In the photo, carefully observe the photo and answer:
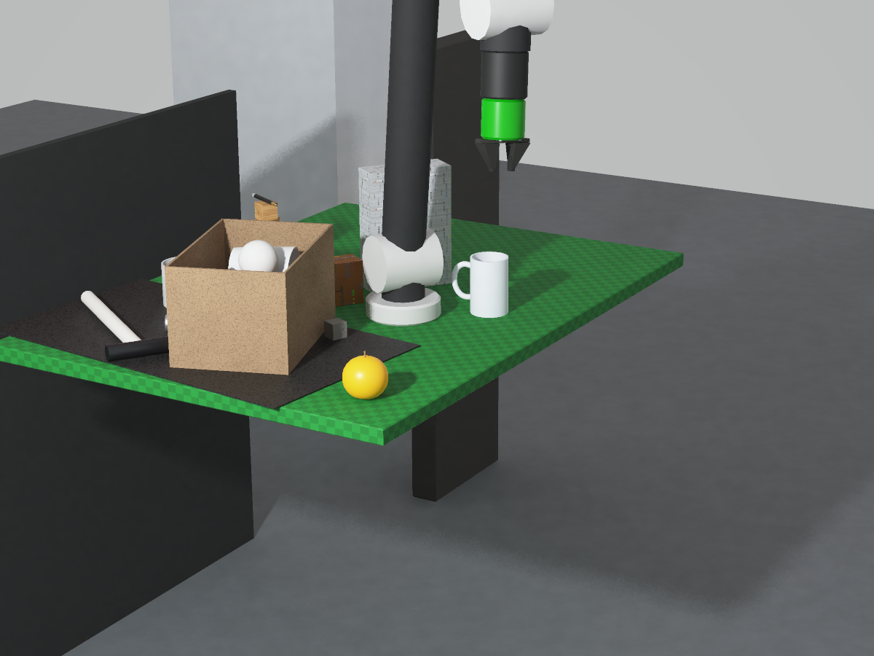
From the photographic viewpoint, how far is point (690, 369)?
5.655 metres

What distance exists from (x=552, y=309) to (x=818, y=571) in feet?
4.256

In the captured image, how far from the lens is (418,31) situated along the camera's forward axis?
314.1 cm

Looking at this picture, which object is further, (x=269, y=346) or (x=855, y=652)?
(x=855, y=652)

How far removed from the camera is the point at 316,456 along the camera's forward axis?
5035mm

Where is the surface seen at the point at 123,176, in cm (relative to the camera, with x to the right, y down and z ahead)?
(-64.1, -30.9, 393.3)

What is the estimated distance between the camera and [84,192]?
383.8 cm

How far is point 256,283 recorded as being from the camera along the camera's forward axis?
119.99 inches

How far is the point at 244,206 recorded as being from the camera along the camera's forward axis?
18.667ft

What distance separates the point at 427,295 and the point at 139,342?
1.721 ft

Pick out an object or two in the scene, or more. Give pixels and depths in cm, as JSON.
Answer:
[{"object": "mug", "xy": [486, 283], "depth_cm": 334.9}]

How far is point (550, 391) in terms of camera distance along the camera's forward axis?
5487mm

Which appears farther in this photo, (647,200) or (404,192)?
(647,200)

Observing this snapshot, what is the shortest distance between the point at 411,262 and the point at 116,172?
881 millimetres

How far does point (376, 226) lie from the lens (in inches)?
136.41

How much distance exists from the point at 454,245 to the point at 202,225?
2.189ft

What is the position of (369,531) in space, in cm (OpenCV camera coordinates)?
(-16.0, 48.5, 458.4)

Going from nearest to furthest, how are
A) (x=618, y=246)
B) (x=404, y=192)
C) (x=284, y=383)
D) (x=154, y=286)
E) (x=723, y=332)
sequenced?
(x=284, y=383)
(x=404, y=192)
(x=154, y=286)
(x=618, y=246)
(x=723, y=332)
